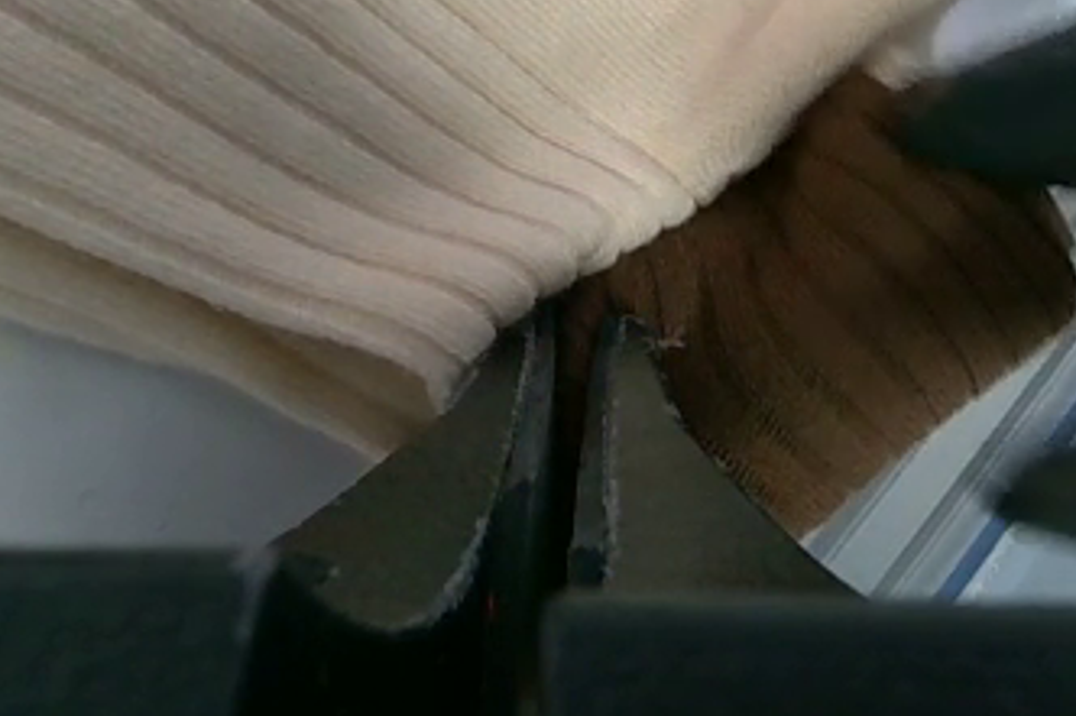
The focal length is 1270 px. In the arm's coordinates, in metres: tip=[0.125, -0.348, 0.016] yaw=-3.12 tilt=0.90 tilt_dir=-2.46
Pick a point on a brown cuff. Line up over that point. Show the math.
Brown cuff: pixel (853, 293)
Spot straight below the gripper: (534, 313)
Error right in the image ≈ 0.027 m
Error up in the image ≈ 0.003 m
Image right, in the arm's axes = (cos(yaw), sin(yaw)) = (cos(-3.12), sin(-3.12)) = (-1.000, -0.022)
Image up, in the arm's axes = (-sin(yaw), cos(yaw)) = (0.022, -1.000)
Move = error right × image right + error up × image up = 0.027 × (-1.000, -0.022) + 0.003 × (0.022, -1.000) = (-0.027, -0.004) m
Target = tip + move = (0.125, -0.348) + (-0.027, -0.004) = (0.098, -0.352) m
Length of the move = √((-0.027)² + (-0.004)²) = 0.027 m
Already lined up (within 0.02 m)? 0.027 ≥ 0.02, so no
